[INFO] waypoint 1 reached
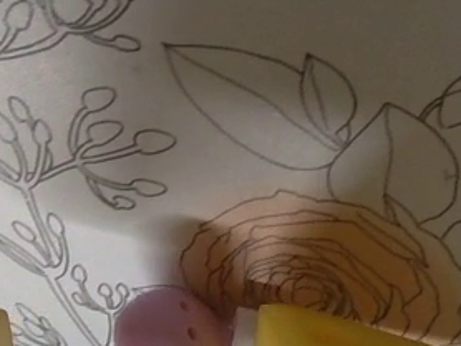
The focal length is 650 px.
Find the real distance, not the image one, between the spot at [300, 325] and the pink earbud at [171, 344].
Roughly 2.2 centimetres in a straight line.
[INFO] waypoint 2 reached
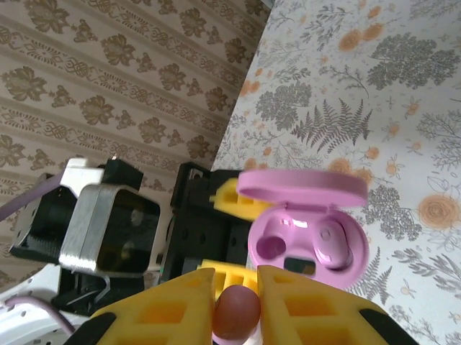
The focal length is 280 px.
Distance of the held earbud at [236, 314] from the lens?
About 8.5 centimetres from the camera.
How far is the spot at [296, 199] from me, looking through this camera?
14.4 centimetres from the camera.
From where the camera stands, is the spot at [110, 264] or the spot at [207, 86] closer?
Looks like the spot at [110, 264].
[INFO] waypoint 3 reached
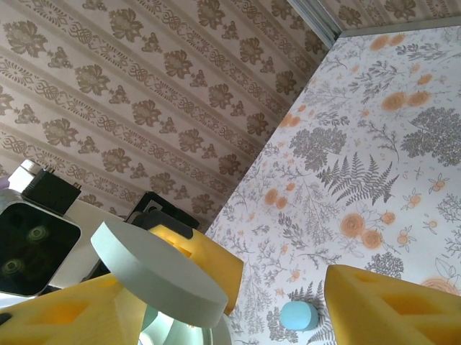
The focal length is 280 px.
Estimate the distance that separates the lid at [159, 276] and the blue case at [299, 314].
They're about 42.1 centimetres apart.
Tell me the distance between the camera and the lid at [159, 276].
I'd estimate 7.0 centimetres.
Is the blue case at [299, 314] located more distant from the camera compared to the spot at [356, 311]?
Yes.
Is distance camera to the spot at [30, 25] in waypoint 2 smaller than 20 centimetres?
No.
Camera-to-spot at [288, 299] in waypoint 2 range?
It's 7.0 centimetres away.
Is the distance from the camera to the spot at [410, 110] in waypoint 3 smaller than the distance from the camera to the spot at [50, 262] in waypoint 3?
No.
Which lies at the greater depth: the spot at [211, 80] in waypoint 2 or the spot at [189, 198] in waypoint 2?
the spot at [211, 80] in waypoint 2
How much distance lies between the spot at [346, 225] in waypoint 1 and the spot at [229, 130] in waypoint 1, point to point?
The distance is about 2.1 centimetres.
